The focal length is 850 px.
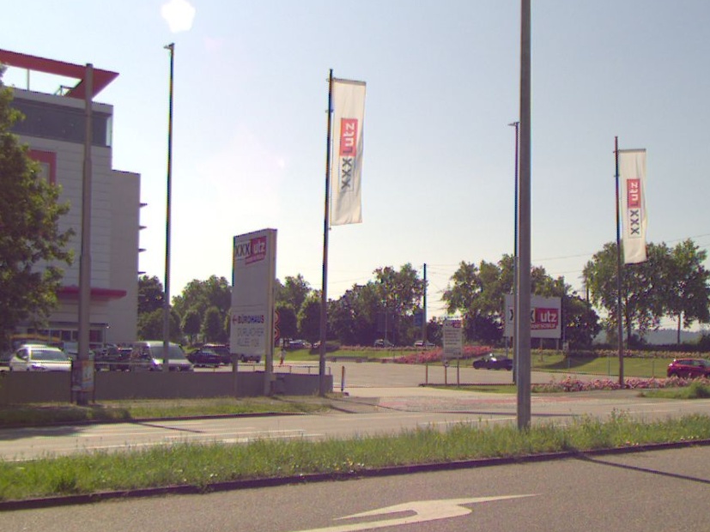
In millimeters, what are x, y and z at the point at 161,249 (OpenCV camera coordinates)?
(-7802, -628, 34362)

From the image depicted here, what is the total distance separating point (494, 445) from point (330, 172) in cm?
2159

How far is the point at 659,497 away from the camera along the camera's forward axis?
24.8 feet

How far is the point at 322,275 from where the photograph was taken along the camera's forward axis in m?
30.2

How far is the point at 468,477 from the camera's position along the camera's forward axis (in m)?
8.46

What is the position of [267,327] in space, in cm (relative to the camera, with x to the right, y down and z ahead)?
(-302, 204, 2921)

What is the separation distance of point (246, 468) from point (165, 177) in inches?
1097

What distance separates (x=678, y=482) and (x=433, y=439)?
9.30 ft

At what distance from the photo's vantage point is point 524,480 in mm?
8356

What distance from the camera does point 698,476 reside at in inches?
342

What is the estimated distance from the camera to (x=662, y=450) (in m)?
10.6

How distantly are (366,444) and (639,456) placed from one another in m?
3.43

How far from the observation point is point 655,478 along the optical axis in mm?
8616

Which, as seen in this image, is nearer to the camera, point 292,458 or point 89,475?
point 89,475

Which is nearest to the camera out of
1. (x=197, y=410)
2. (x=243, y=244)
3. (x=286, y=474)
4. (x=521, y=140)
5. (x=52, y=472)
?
(x=52, y=472)

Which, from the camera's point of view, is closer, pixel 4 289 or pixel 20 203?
pixel 4 289

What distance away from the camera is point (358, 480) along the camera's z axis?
8.25 meters

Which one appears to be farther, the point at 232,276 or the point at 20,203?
the point at 232,276

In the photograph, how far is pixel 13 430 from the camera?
1628cm

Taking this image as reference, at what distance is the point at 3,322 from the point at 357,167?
42.5ft

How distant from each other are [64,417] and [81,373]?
190 inches

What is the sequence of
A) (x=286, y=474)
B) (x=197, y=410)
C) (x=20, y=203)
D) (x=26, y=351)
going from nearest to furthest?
(x=286, y=474) < (x=197, y=410) < (x=20, y=203) < (x=26, y=351)

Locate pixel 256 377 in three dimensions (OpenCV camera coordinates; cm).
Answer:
(-420, 455, 3578)
